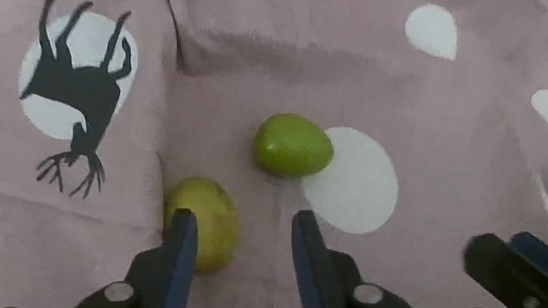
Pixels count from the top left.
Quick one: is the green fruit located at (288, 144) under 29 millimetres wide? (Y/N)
N
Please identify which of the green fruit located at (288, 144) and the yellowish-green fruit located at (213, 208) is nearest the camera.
yellowish-green fruit
